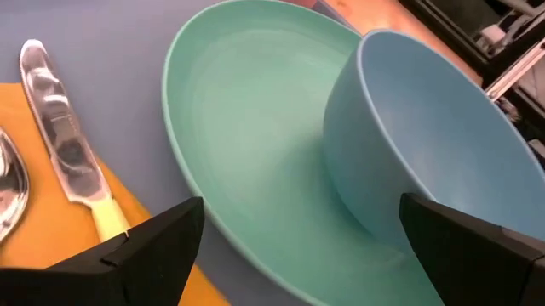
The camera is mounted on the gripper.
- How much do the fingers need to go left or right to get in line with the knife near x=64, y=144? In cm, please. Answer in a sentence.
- Compared with the fingertips, the knife near x=64, y=144 sits off to the side by 10.5 cm to the left.
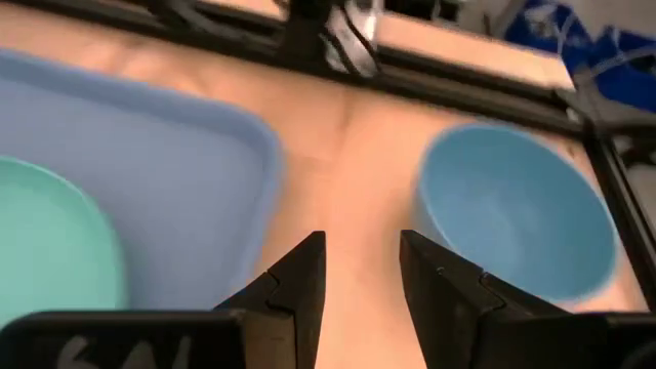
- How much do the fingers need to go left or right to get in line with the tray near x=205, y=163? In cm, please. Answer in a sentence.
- Compared with the fingertips, the tray near x=205, y=163 sits off to the side by 12.3 cm to the left.
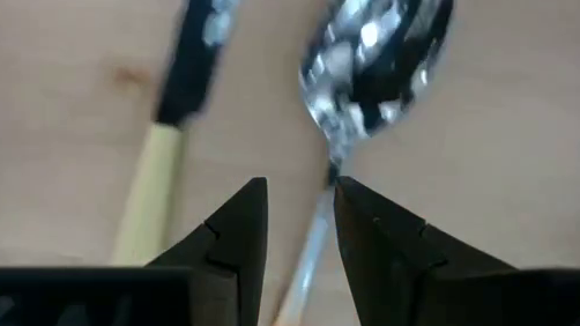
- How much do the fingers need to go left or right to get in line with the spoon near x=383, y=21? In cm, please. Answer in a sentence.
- Compared with the fingertips, the spoon near x=383, y=21 sits off to the side by 2.8 cm to the right.
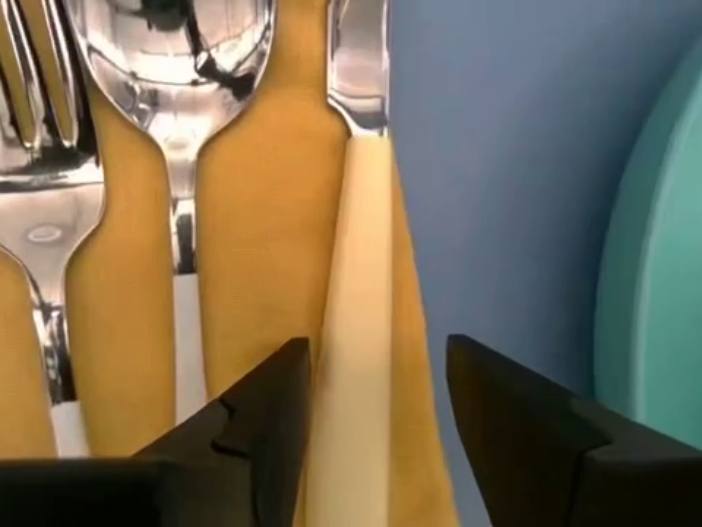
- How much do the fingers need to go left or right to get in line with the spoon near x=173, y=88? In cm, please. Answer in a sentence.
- Compared with the fingertips, the spoon near x=173, y=88 sits off to the side by 4.4 cm to the left.
